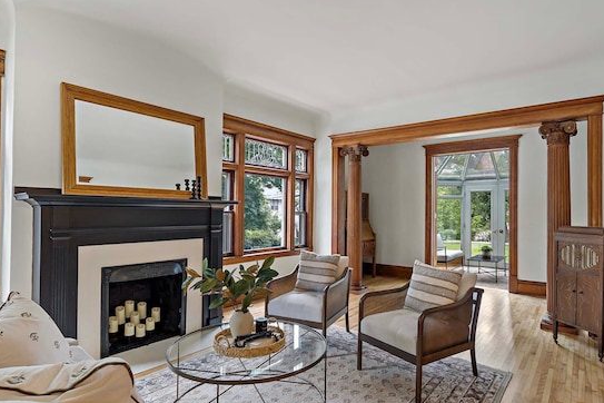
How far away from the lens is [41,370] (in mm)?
1057

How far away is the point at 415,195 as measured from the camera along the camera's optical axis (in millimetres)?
7076

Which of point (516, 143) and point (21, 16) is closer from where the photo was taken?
point (21, 16)

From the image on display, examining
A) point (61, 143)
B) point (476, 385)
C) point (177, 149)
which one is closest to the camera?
point (476, 385)

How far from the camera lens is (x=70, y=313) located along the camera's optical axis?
2980mm

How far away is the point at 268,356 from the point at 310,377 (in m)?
0.72

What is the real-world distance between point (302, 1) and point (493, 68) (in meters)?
2.39

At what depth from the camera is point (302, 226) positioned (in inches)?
240

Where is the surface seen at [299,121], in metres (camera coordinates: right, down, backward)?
(-0.03, -1.26, -5.89)

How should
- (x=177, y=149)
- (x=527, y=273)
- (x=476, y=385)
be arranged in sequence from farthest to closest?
(x=527, y=273), (x=177, y=149), (x=476, y=385)

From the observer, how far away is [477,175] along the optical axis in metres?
8.53

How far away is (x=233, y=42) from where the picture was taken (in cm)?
359

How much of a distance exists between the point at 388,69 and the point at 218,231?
8.58ft

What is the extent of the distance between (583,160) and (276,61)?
14.6 ft

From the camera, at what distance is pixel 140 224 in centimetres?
344

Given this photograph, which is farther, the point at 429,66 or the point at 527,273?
the point at 527,273

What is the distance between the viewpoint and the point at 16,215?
9.53ft

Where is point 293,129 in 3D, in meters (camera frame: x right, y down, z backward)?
(-0.13, -1.12, -5.78)

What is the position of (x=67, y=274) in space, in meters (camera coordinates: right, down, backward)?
(-1.86, 0.58, -2.97)

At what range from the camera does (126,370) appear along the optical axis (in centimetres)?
110

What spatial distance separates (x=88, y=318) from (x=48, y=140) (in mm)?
1493

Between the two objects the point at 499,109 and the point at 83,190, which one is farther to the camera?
the point at 499,109

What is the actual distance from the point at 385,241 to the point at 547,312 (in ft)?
11.9
